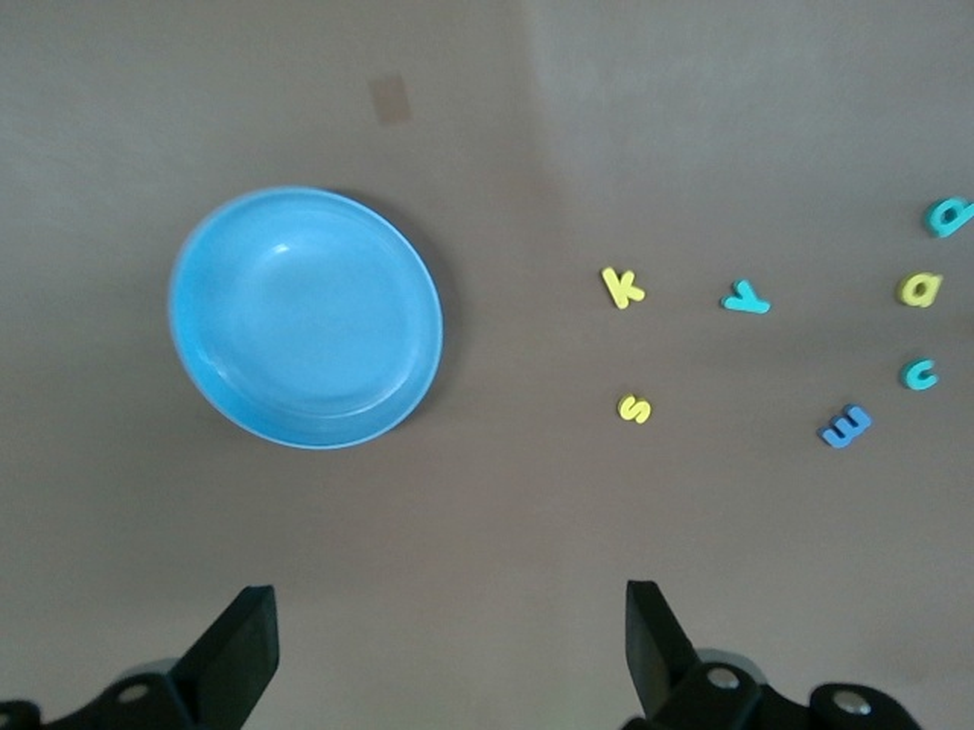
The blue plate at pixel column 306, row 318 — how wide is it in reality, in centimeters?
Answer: It's about 19.7 cm across.
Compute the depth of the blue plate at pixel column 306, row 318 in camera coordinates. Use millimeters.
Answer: Estimated at 449 mm.
